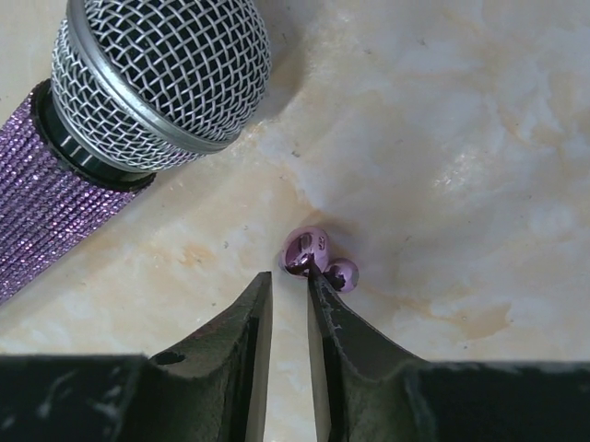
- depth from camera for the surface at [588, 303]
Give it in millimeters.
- About 134 millimeters.
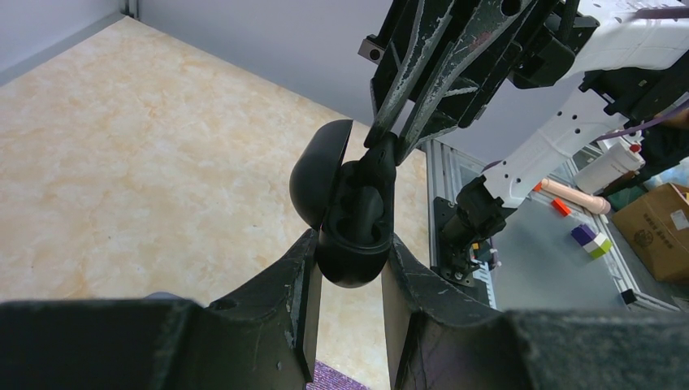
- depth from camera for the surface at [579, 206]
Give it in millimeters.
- About 993 millimeters.
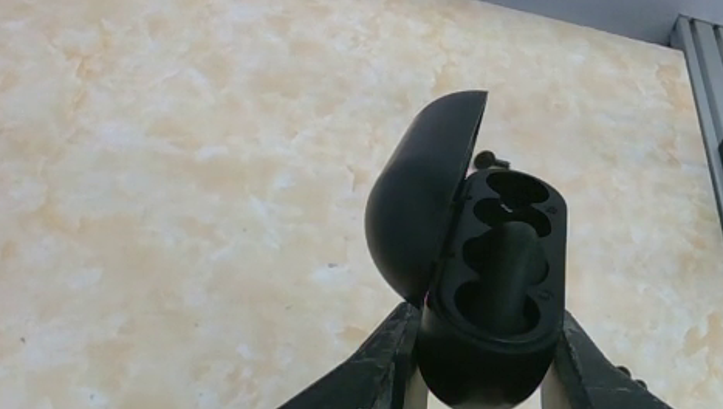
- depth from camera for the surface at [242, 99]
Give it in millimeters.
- About 564 millimeters.
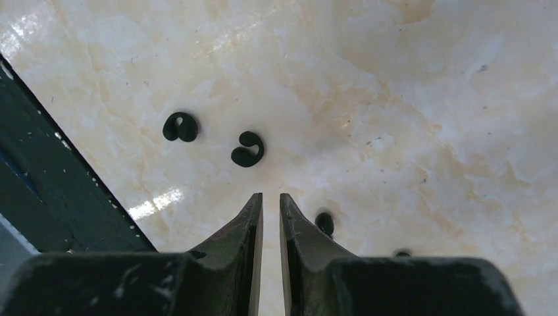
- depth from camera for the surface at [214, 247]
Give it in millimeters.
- About 78 millimeters.
